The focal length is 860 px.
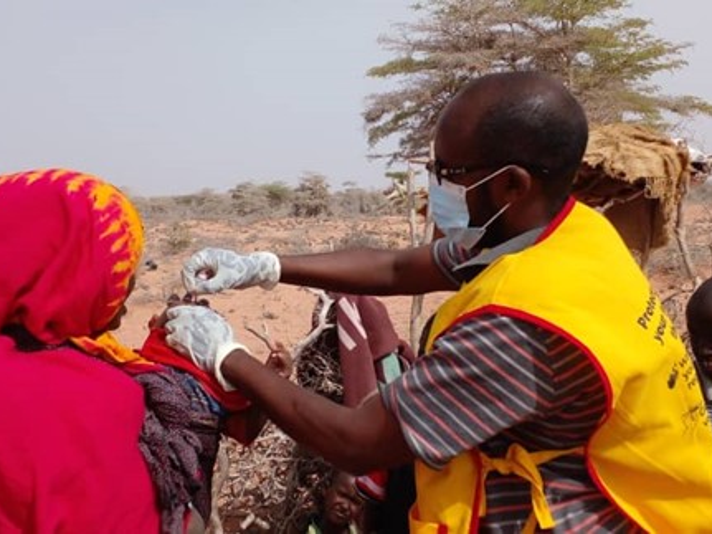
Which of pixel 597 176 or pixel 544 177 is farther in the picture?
pixel 597 176

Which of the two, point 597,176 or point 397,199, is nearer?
point 597,176

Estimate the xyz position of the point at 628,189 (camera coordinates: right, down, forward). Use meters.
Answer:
(1.25, -0.36, 3.97)

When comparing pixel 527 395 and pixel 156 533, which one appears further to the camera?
pixel 156 533

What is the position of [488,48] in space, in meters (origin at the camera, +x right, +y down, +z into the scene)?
(2.44, -4.02, 15.91)

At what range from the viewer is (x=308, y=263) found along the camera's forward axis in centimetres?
219

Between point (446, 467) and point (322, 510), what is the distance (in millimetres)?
1802

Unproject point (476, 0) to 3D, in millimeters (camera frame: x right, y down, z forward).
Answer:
(2287, -5047, 16367)

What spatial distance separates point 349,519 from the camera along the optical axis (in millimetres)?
2897

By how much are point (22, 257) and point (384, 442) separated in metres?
0.68

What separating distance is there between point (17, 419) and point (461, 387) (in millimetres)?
720

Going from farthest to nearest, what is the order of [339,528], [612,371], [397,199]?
[397,199], [339,528], [612,371]

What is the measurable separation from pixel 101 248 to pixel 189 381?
323 millimetres

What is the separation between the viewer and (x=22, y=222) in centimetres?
145

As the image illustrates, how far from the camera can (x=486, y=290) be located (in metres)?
1.33

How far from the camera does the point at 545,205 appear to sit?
1480mm

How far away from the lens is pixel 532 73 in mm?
1436

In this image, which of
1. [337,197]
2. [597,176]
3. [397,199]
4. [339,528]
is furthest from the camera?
[337,197]

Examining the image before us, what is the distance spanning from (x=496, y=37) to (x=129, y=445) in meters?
15.4

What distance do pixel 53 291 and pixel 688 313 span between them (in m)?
2.05

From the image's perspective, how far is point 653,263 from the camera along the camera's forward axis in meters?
11.9

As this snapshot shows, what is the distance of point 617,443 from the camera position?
138cm

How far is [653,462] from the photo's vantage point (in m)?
1.41
